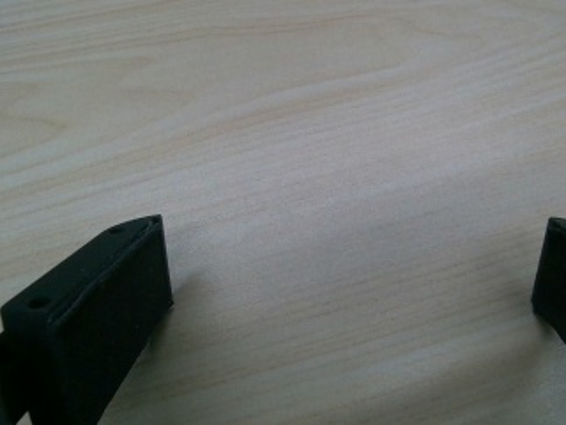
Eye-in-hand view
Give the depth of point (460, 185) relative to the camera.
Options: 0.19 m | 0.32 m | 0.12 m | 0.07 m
0.12 m
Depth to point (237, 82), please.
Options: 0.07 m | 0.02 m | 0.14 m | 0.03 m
0.14 m
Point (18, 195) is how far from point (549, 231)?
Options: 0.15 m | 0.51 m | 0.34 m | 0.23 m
0.15 m
